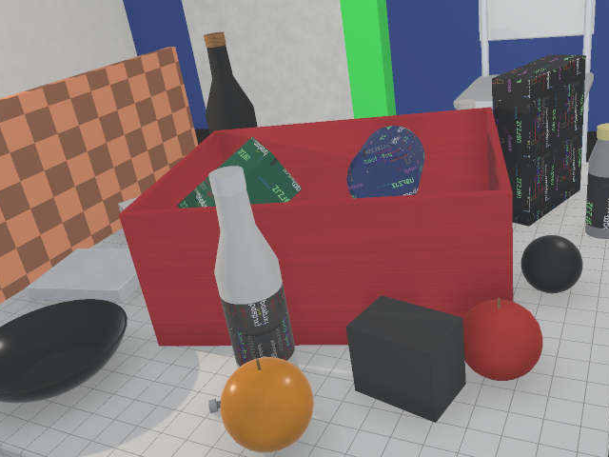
[request] For this image, determine the depth of the bottle @ (606,184). (in meters) Reply in plain English.
[reply] Roughly 0.75 m from the viewpoint.
[request] Which of the two, the ball @ (552,264) or the box @ (88,277), is further from the camera? Reply in plain English.
[reply] Probably the box.
[request] What's the distance from my viewpoint to the bowl @ (45,351), in meters? Reply in plain English.
[reply] Somewhere near 0.74 m.
[request] If you measured from the camera, would pixel (512,15) or pixel (198,399) be closer? Reply in plain English.
[reply] That would be pixel (198,399).
[request] Is the separation between pixel (411,378) and the camera under 0.3 m?
[reply] No
